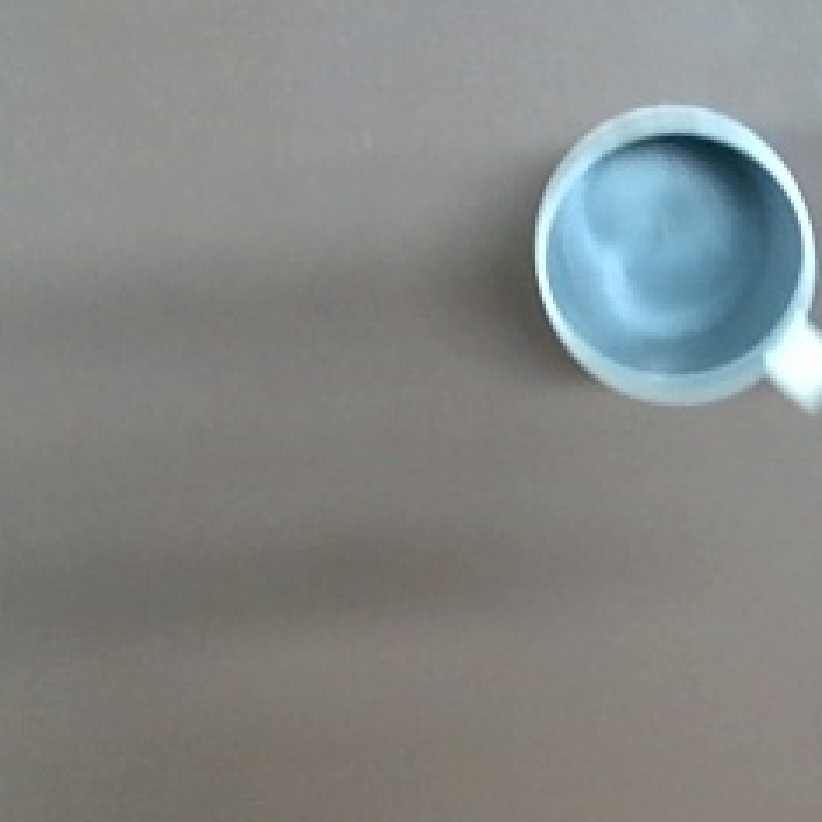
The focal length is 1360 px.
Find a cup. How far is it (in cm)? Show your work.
Pixel: (669, 222)
Opposite edges: (639, 109), (710, 402)
Size in pixels = √((710 − 639)² + (402 − 109)²) = 301 px
True size ≈ 10.1 cm
Distance from the camera = focal length × true size / size in pixels = 1360 × 10.1 / 301 = 45.6 cm
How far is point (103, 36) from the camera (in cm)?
46.5
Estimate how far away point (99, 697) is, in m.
0.536
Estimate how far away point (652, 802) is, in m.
0.542
